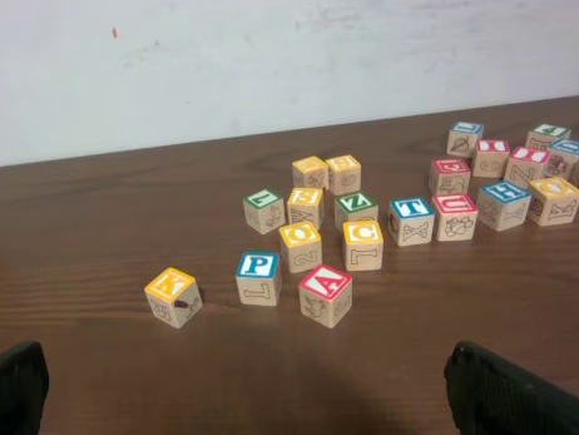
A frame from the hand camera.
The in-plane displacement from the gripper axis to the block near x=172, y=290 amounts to 0.054 meters left and 0.113 meters down.
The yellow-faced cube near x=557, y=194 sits 0.367 meters from the gripper's fingertips.
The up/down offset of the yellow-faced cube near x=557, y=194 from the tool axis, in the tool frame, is 0.058 meters down.
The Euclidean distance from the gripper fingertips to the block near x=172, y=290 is 0.224 meters.
